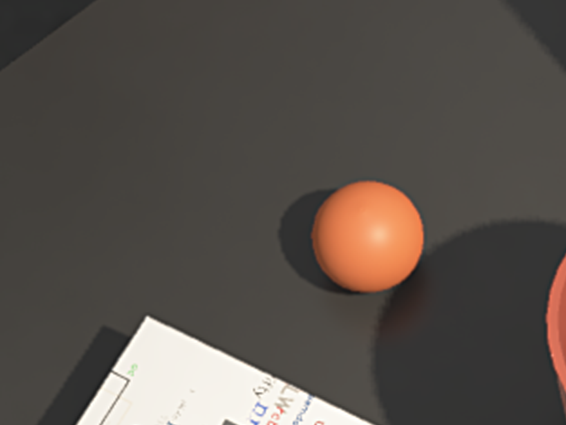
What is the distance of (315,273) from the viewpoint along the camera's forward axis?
0.510 meters

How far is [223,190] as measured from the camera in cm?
53.6

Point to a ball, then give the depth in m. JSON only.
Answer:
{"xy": [367, 236], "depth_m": 0.469}

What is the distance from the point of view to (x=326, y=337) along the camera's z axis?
496 millimetres

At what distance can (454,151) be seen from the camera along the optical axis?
528 millimetres

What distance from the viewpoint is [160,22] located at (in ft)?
1.917

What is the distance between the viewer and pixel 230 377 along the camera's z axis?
1.486ft
